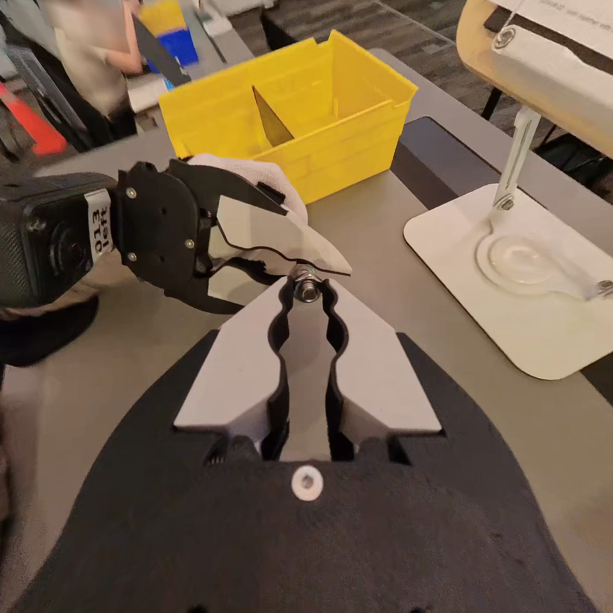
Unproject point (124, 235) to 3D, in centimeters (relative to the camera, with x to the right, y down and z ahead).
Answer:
(-11.7, -4.5, 16.4)

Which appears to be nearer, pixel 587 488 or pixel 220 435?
pixel 220 435

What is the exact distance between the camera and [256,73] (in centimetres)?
38.4

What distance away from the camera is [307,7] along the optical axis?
3507mm

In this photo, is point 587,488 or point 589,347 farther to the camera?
point 589,347

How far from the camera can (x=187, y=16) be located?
1916 mm

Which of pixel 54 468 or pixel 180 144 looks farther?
pixel 180 144

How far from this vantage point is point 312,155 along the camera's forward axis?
307 mm

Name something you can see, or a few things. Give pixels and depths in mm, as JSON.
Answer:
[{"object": "yellow bin", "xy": [298, 109], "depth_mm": 441}, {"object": "tabletop", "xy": [374, 232], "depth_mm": 340}, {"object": "person", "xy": [89, 66], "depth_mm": 1491}]

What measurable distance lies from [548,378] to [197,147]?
552 millimetres

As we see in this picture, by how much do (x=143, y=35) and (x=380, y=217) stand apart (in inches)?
56.13

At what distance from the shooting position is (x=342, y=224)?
1.159ft

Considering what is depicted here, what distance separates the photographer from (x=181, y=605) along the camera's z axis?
0.120ft

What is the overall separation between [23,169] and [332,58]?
3728 mm

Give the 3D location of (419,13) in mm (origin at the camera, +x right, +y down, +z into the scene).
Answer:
(1324, -3449, 3024)

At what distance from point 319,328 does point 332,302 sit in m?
0.178

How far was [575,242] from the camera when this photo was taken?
291mm

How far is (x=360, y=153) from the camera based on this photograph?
336mm
